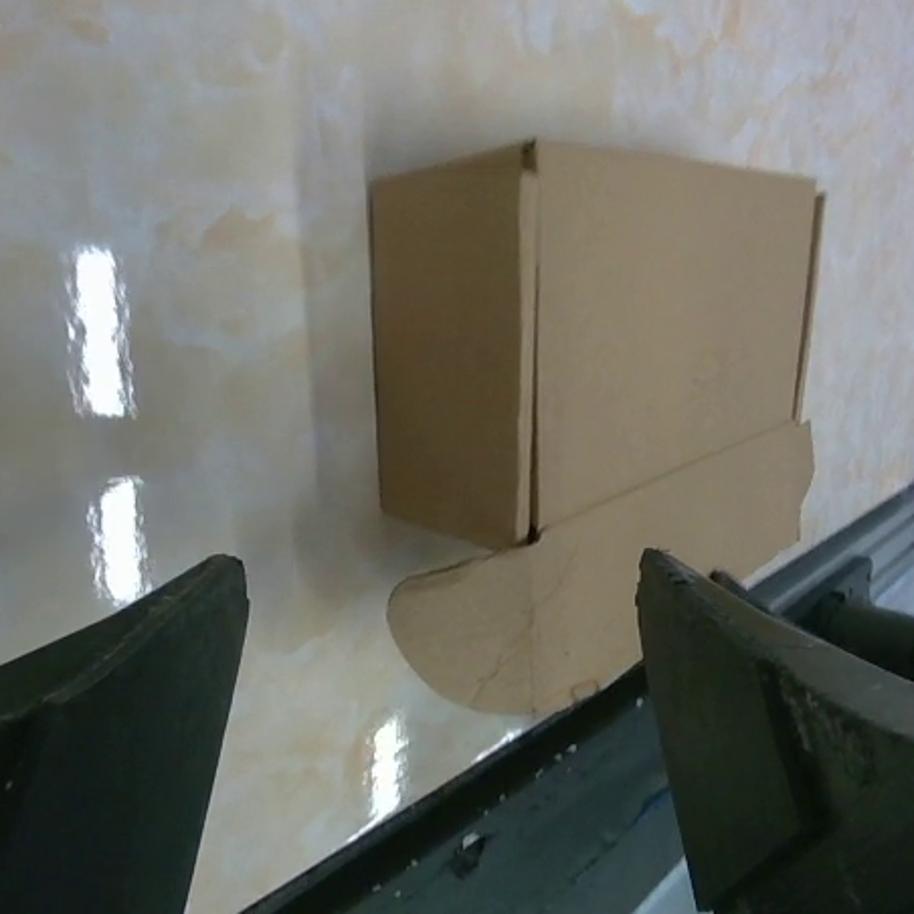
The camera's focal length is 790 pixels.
the box at (591, 312) grip opening: 9 cm
